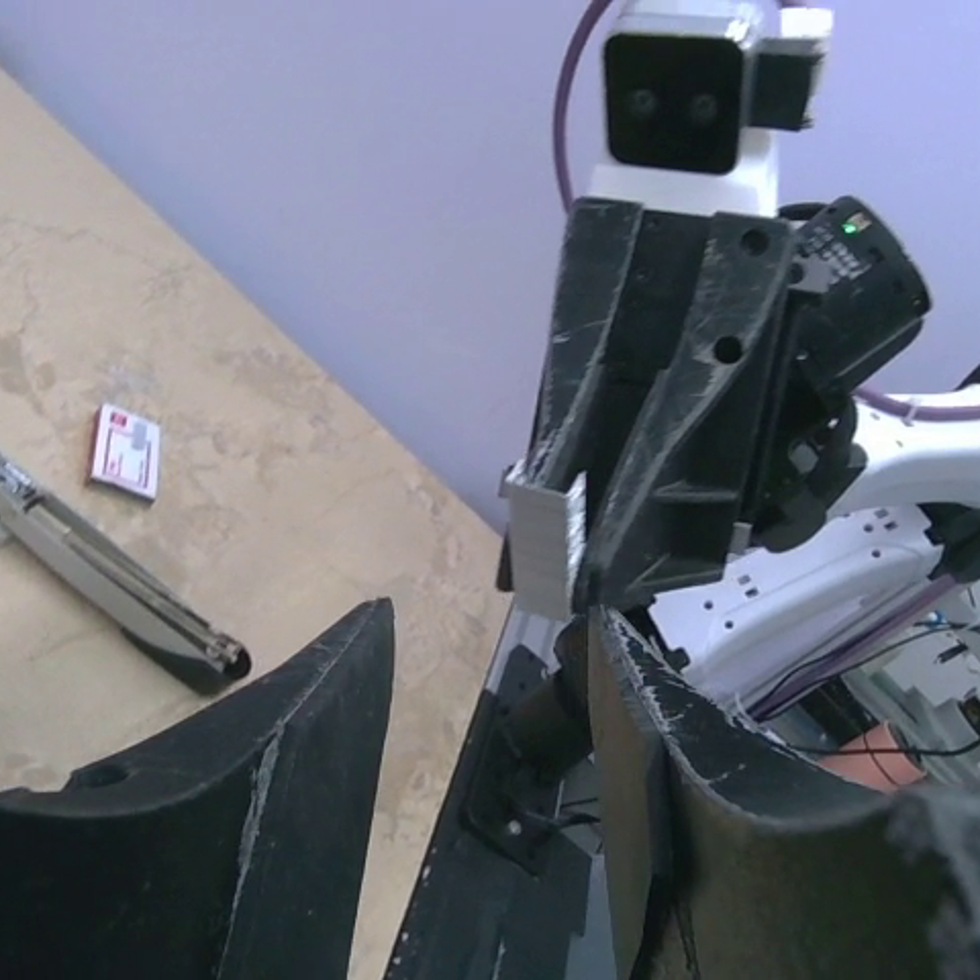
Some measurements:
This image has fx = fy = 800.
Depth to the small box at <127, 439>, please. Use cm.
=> About 50.4 cm.
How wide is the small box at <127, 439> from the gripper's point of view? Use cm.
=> About 3.7 cm.
